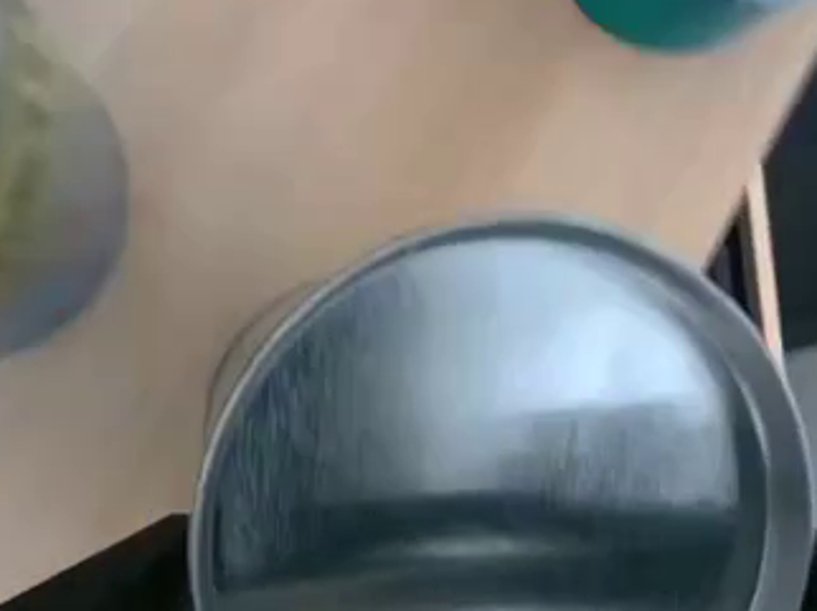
the silver-topped can located at (508, 531) vertical alignment error from the gripper's centerline, hand camera - Up 11 mm
